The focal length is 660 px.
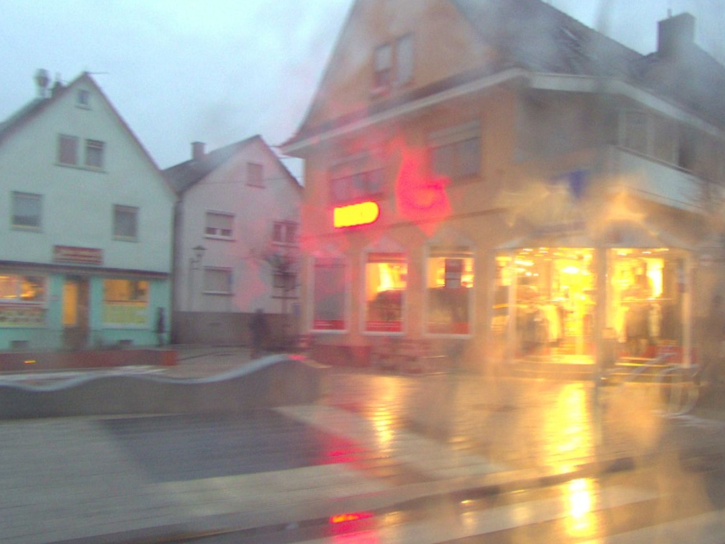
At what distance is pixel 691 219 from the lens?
17716 mm

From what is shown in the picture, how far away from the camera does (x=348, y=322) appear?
2126 centimetres

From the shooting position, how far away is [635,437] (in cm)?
791

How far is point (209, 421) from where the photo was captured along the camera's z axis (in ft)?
29.3

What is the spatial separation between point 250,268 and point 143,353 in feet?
43.0

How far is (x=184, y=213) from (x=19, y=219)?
7.01 m

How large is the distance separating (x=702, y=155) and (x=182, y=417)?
8.66 metres

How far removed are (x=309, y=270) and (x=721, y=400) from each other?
13562 mm

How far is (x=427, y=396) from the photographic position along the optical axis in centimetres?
1048

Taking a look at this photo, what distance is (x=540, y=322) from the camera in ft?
50.7

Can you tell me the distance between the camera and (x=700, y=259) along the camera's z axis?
17450mm

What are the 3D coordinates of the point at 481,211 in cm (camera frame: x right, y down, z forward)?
(309, -150, 1742)

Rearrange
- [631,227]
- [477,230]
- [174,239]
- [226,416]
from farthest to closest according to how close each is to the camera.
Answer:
[174,239] > [477,230] > [631,227] > [226,416]

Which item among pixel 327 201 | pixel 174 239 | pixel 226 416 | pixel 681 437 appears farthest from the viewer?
pixel 174 239

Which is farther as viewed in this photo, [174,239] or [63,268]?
[174,239]

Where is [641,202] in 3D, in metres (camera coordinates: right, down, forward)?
(6.63, -1.56, 16.06)

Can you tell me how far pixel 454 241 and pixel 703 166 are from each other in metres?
7.98

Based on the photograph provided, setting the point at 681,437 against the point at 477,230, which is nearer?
the point at 681,437

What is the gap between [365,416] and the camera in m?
8.65

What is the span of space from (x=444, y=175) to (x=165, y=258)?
1563cm

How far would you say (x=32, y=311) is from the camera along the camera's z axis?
84.7ft

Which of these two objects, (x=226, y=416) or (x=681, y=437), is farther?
(x=226, y=416)

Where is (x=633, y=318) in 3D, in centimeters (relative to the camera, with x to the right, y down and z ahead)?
(627, 103, 1554)
